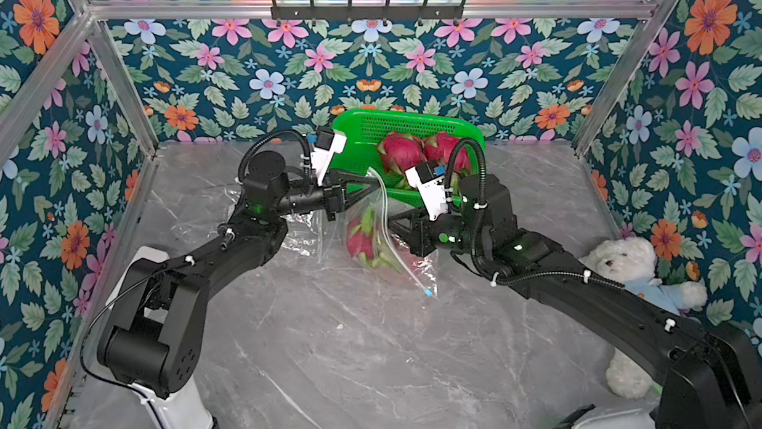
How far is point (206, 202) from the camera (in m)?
1.10
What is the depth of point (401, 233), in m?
0.76
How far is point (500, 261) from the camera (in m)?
0.61
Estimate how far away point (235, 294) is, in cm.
96.0
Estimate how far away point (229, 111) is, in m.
1.17
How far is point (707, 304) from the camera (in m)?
0.85
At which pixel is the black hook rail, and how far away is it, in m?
(349, 13), 0.929 m
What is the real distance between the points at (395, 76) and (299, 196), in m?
0.50
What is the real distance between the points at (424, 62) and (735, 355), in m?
0.81
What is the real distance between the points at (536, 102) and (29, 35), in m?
1.12
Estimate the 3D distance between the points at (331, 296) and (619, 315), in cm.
56.9
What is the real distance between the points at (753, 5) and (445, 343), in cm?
78.6
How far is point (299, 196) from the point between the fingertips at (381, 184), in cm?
14.2
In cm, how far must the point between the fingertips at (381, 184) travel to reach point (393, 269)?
14.7
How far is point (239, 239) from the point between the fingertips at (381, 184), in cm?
26.0
